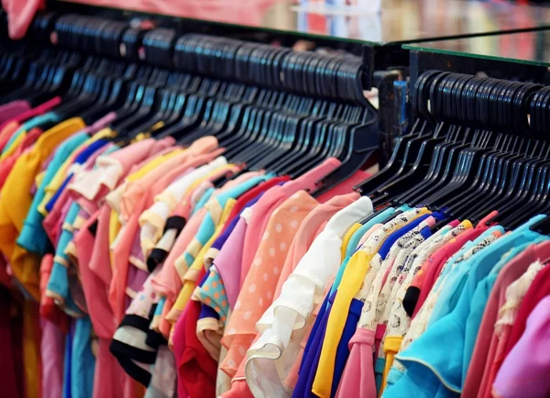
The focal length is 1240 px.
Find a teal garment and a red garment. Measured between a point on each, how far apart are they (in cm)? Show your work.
Teal garment: at (482, 304), depth ≈ 184.2 cm
Red garment: at (438, 264), depth ≈ 194.1 cm
Gap across the image ≈ 7.5 cm
Depth gap = 194.1 - 184.2 = 9.9 cm
Distance = √(gap across the image² + depth gap²) = √(7.5² + 9.9²) = 12.4 cm
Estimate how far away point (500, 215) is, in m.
2.06
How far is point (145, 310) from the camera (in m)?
2.43
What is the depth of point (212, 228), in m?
2.36
